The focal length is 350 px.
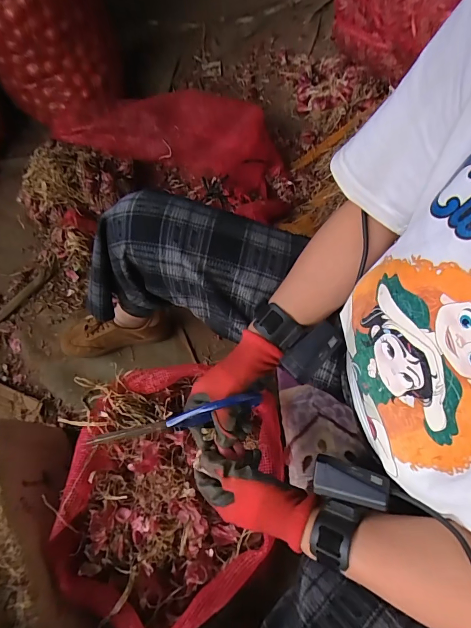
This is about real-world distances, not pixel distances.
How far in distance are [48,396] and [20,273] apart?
1.182 ft

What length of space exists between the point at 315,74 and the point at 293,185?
1.992 feet

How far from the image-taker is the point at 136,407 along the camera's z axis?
0.53m

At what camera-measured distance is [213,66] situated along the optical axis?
1.41 m

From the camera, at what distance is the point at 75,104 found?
1.05 metres

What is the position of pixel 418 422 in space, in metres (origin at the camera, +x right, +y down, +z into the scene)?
(0.147, 0.086, 0.279)

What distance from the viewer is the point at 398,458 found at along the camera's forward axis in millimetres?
299

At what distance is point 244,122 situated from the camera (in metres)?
1.13

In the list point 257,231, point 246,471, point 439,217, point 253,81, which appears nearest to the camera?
point 439,217

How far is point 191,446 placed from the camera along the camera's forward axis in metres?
0.51

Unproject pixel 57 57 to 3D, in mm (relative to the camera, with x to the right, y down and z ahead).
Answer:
(-502, -723, 987)

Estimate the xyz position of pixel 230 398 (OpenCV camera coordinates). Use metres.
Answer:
(-0.006, 0.092, 0.379)

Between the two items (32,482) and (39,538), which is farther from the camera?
(32,482)

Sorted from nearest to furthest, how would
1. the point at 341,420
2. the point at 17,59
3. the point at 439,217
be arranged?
the point at 439,217
the point at 341,420
the point at 17,59

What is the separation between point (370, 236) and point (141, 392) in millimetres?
384

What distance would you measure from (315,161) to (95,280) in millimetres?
817

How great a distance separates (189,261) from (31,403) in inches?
24.44

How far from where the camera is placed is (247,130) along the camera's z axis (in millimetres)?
1136

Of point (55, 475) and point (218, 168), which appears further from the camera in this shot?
point (218, 168)

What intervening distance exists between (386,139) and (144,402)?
0.46 m

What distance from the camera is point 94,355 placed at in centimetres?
83.6

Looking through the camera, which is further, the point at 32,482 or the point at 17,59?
the point at 17,59

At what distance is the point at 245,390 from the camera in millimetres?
392
